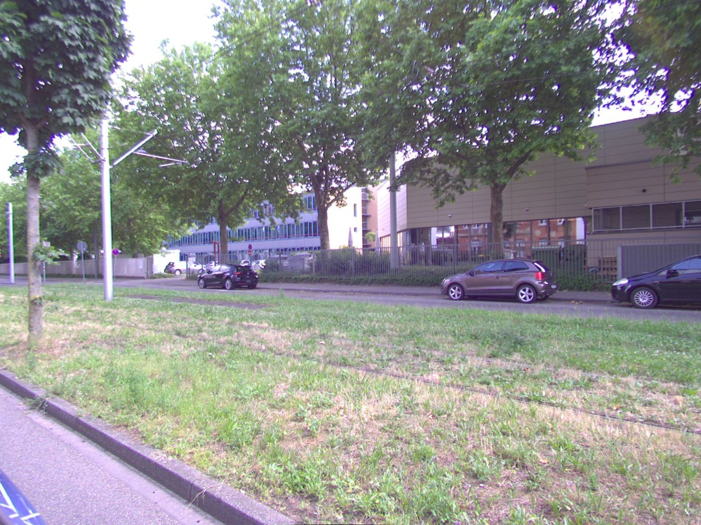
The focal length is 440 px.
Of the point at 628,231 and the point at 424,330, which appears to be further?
the point at 628,231

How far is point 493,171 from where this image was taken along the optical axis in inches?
617

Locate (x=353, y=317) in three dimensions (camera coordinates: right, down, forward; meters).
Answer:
(0.05, 1.29, 10.45)

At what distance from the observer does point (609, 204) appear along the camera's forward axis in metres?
19.3

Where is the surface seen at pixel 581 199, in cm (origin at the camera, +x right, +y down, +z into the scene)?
(1253, -333, 2405)

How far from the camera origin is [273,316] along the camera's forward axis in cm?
1085

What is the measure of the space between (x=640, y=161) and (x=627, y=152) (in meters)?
4.79

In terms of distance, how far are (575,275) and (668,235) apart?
4.22 m

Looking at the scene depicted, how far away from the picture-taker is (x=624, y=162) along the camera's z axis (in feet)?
62.0

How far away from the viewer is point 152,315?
11.7m

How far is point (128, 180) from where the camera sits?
31490mm

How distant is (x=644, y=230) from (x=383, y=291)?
1125cm

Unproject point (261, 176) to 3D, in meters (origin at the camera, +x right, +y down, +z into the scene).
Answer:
(-6.02, -5.62, 29.42)

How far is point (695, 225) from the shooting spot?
21368mm

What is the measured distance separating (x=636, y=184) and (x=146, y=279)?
124ft

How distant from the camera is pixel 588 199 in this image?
23.9 m

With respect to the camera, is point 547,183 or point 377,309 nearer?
point 377,309

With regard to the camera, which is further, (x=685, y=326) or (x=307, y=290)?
(x=307, y=290)

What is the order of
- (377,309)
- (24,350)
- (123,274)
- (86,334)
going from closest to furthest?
1. (24,350)
2. (86,334)
3. (377,309)
4. (123,274)

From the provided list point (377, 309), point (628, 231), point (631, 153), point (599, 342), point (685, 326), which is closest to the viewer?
point (599, 342)

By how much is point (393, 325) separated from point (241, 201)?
2774 centimetres

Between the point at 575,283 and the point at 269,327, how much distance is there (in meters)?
13.1

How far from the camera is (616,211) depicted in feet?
75.4
